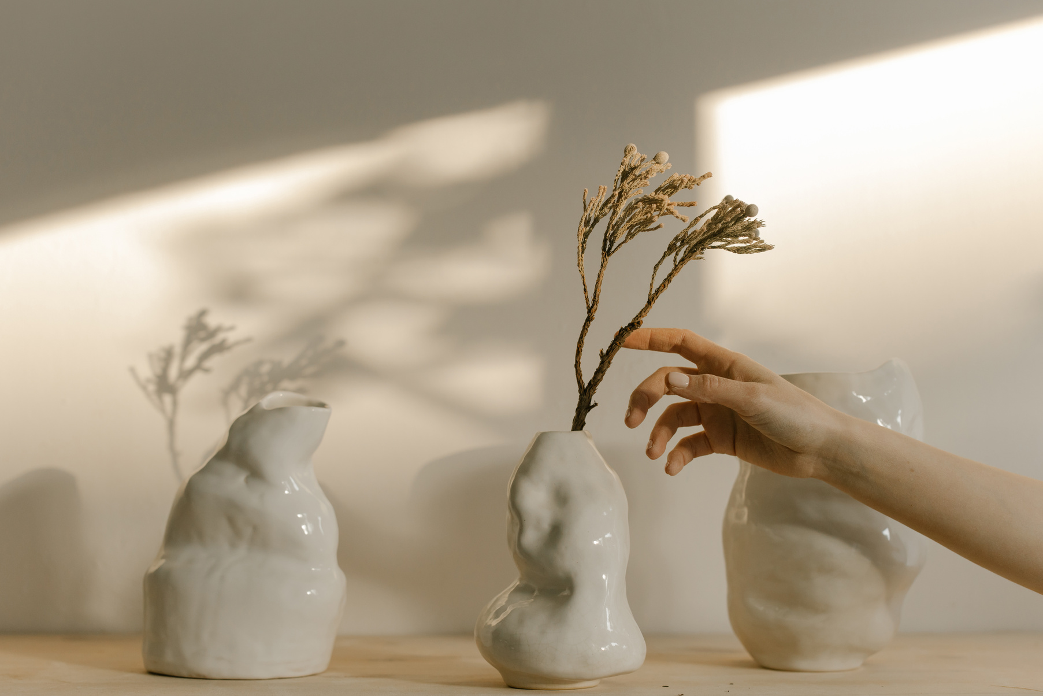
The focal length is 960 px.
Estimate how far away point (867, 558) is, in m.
0.729
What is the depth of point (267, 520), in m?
0.730
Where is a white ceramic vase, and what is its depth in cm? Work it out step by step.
Pixel: (822, 544)
Edges: (789, 669), (868, 373)
Size in pixels = sqrt((868 - 789)^2 + (669 - 373)^2) = 306 px
Physical size: about 23.6 cm
Distance = focal length * physical size / size in pixels = 960 * 23.6 / 306 = 74.0 cm
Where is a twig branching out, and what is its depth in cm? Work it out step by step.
Pixel: (639, 220)
Edges: (572, 429), (706, 172)
Size in pixels = sqrt((706 - 572)^2 + (429 - 172)^2) = 290 px
Physical size: about 22.3 cm
Distance = focal length * physical size / size in pixels = 960 * 22.3 / 290 = 73.8 cm
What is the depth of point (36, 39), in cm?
95.9
